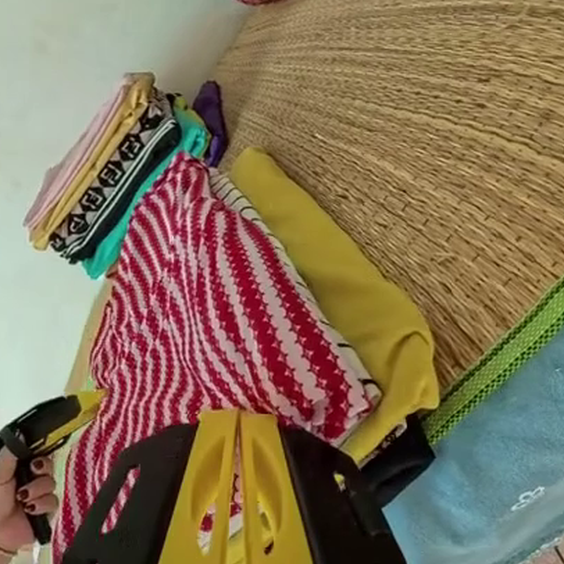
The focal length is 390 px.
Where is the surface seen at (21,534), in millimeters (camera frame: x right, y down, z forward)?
(-266, 234, 276)

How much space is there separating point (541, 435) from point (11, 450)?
1.382 ft

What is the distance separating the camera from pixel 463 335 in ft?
0.675

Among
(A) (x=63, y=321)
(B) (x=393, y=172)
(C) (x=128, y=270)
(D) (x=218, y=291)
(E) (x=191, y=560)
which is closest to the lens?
(E) (x=191, y=560)

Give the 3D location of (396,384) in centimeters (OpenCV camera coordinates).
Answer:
(5.2, 4.3, 16.7)

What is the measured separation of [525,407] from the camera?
185 mm

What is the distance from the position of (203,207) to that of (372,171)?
149mm

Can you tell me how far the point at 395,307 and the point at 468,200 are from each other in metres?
0.106

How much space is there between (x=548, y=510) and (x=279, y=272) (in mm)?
276

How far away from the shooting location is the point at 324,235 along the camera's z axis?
0.323 m

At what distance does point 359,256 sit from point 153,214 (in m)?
0.291

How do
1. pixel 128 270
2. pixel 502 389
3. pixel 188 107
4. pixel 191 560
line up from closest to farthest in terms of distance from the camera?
pixel 191 560
pixel 502 389
pixel 128 270
pixel 188 107

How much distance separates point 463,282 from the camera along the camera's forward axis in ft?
0.735

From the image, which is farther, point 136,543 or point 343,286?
point 343,286

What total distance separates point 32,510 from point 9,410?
141.0cm

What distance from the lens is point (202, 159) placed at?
0.745m

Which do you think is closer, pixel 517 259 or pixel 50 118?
pixel 517 259

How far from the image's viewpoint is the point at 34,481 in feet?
0.958

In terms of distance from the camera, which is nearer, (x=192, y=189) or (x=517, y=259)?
(x=517, y=259)

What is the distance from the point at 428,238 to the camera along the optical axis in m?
0.264

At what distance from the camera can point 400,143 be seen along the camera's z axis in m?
0.335

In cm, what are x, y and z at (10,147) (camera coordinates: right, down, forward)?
(-75.5, -45.8, 99.0)

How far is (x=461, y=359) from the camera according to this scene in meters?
0.199
